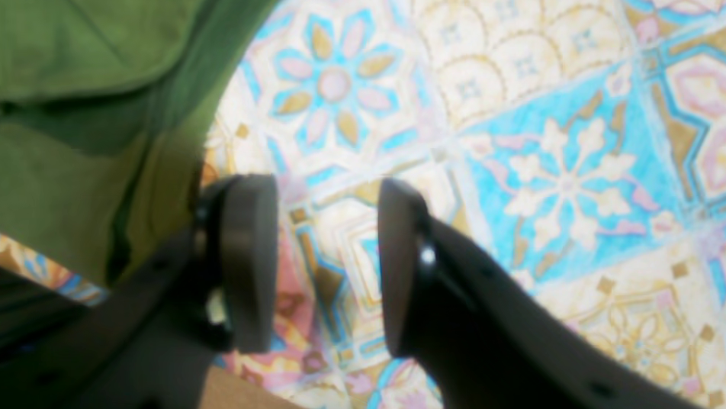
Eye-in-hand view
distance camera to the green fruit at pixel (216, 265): not in the image
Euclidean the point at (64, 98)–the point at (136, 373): 0.187 m
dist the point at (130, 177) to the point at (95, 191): 0.019 m
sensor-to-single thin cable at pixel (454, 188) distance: single thin cable not visible
